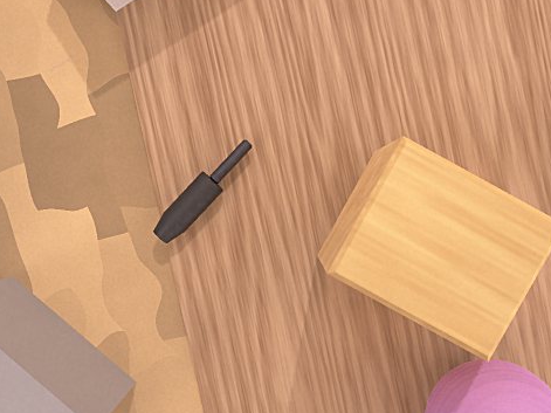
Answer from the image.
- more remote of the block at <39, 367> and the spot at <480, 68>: the spot at <480, 68>
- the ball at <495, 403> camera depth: 16.7 centimetres
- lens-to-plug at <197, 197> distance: 19.6 centimetres
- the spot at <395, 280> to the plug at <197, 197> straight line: 7.6 centimetres
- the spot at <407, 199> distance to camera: 15.2 centimetres
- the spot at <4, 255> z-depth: 20.9 centimetres
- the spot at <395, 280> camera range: 15.2 centimetres
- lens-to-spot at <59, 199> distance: 20.8 centimetres
